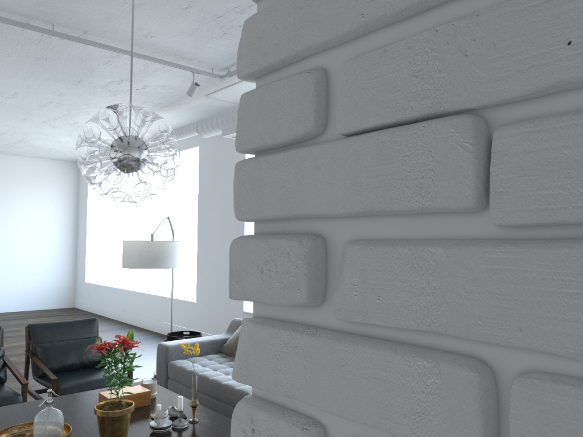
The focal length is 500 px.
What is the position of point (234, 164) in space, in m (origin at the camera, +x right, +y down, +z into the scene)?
(-0.76, -0.71, 6.70)

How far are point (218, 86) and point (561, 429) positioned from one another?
5743mm

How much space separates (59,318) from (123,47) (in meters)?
6.68

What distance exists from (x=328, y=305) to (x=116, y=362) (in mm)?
2612

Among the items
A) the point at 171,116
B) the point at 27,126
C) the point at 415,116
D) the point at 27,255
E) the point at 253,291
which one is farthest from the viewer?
the point at 27,255

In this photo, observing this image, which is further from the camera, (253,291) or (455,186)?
(253,291)

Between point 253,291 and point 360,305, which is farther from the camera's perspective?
point 253,291

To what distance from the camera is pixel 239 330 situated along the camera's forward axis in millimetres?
4731

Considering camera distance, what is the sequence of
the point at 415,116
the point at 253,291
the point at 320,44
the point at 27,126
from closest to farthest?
the point at 415,116, the point at 320,44, the point at 253,291, the point at 27,126

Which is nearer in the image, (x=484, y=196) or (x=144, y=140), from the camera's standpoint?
(x=484, y=196)

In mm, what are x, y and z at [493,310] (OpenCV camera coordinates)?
(121, 55, 303)

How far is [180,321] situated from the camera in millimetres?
7625

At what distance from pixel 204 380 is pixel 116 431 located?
1.38m

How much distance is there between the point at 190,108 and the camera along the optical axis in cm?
668

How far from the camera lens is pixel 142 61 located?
493cm

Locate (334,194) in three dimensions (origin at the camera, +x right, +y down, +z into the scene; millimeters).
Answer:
(34, -19, 398)

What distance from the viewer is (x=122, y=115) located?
8.86ft

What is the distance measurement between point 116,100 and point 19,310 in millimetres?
6344

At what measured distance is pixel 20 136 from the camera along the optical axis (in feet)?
28.0

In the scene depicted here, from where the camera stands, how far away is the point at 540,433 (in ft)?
0.91

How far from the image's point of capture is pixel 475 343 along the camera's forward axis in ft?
1.06

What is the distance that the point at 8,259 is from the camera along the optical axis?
33.9 ft

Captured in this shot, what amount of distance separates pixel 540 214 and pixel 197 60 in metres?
4.98
